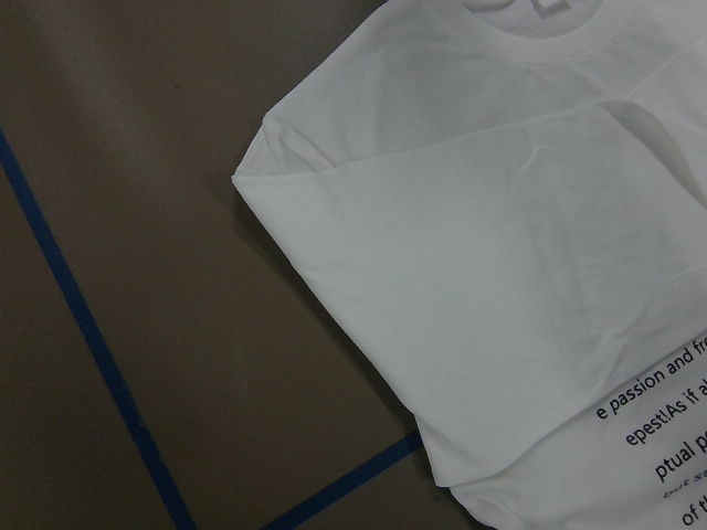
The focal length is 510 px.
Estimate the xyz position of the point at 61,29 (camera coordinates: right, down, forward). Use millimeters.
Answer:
(-208, -170, 362)

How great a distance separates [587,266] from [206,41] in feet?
1.01

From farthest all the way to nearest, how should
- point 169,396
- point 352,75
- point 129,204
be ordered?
point 352,75
point 129,204
point 169,396

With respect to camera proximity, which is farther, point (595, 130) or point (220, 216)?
point (595, 130)

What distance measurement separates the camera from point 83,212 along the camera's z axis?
1.093 ft

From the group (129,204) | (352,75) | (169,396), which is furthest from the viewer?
(352,75)

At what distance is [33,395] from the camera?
30.5cm

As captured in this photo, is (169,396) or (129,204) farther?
(129,204)

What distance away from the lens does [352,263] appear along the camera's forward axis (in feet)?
1.10

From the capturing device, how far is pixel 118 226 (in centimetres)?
33.3

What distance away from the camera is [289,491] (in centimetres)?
30.2

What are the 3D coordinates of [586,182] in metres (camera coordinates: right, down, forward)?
(0.163, -0.060, 0.360)

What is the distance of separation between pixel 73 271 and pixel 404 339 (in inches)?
8.40

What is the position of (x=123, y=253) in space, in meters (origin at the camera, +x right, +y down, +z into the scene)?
(-0.148, -0.009, 0.329)

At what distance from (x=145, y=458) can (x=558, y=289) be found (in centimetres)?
27.8

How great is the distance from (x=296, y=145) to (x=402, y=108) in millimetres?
80

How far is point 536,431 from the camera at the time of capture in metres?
0.31

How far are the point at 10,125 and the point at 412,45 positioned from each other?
28.4 centimetres

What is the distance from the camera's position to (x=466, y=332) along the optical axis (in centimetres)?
32.7

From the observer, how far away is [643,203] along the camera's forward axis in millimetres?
358

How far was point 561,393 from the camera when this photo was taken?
31.9 centimetres

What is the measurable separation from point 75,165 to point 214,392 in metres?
0.18

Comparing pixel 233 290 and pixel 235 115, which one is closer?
pixel 233 290
